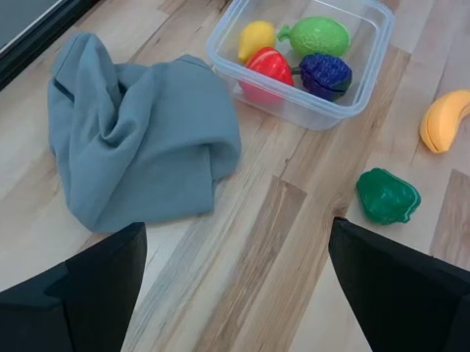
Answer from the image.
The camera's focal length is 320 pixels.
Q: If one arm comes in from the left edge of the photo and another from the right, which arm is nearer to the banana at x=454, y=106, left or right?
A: right
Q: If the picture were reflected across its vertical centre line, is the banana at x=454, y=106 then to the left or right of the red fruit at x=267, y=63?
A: left
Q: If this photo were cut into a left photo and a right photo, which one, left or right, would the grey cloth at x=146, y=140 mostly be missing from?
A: right
